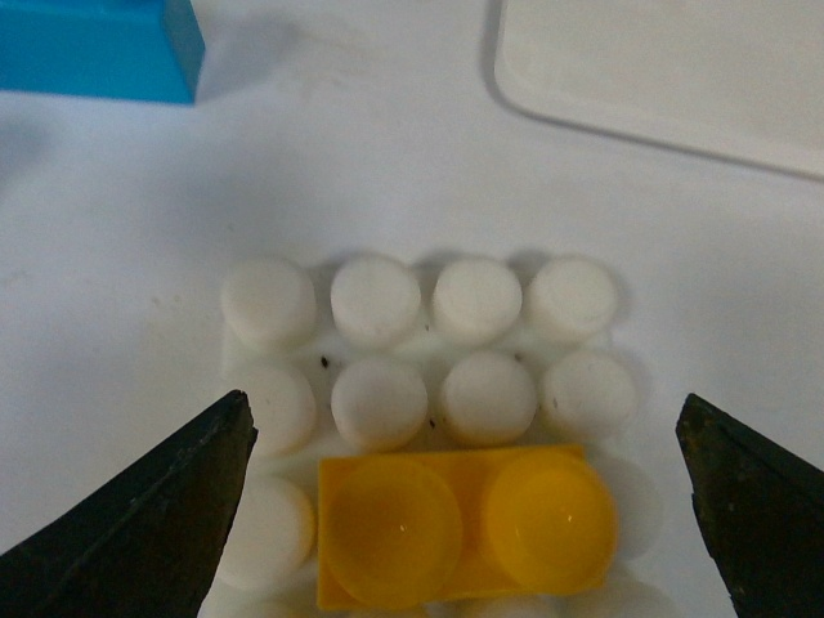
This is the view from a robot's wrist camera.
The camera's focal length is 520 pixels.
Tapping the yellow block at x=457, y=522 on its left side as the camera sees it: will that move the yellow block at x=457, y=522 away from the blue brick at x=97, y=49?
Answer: Yes
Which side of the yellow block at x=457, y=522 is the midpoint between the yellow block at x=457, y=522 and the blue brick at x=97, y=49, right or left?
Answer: Left
